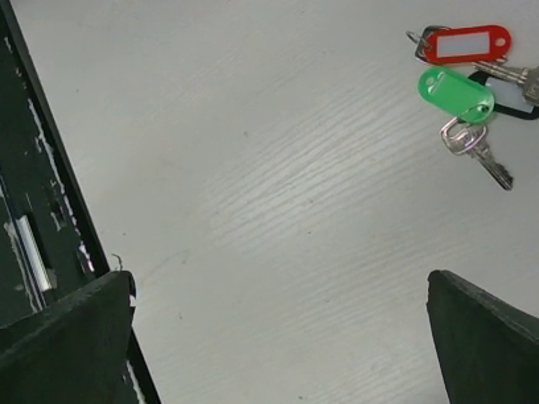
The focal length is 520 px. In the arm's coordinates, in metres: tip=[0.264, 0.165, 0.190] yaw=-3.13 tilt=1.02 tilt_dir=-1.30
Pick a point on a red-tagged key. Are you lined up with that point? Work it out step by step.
Red-tagged key: at (485, 42)
Going straight down, the gripper lands at: (395, 270)
Offset right in the picture: about 0.057 m
Offset up in the picture: about 0.133 m
Picture right, in the arm's axes = (cos(yaw), sin(yaw)) = (cos(-3.13), sin(-3.13)) = (-1.000, -0.012)
Picture up, in the arm's axes = (-sin(yaw), cos(yaw)) = (0.012, -1.000)
Move = offset right * picture right + offset up * picture up = 0.057 * (-1.000, -0.012) + 0.133 * (0.012, -1.000) = (-0.055, -0.134) m
Goal = tip + move = (0.264, 0.165) + (-0.055, -0.134) = (0.209, 0.031) m
Length of the move = sqrt((-0.055)^2 + (-0.134)^2) = 0.145 m
Lined up (within 0.02 m)? 0.145 >= 0.02, so no
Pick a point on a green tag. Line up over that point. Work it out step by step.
Green tag: at (447, 89)
Going straight down, the gripper lands at: (395, 270)
Offset right in the picture: about 0.034 m
Offset up in the picture: about 0.109 m
Picture right, in the arm's axes = (cos(yaw), sin(yaw)) = (cos(-3.13), sin(-3.13)) = (-1.000, -0.012)
Picture up, in the arm's axes = (-sin(yaw), cos(yaw)) = (0.012, -1.000)
Move = offset right * picture right + offset up * picture up = 0.034 * (-1.000, -0.012) + 0.109 * (0.012, -1.000) = (-0.033, -0.109) m
Goal = tip + move = (0.264, 0.165) + (-0.033, -0.109) = (0.231, 0.056) m
Length of the move = sqrt((-0.033)^2 + (-0.109)^2) = 0.114 m
Lined up before moving (within 0.02 m)? 0.114 >= 0.02, so no
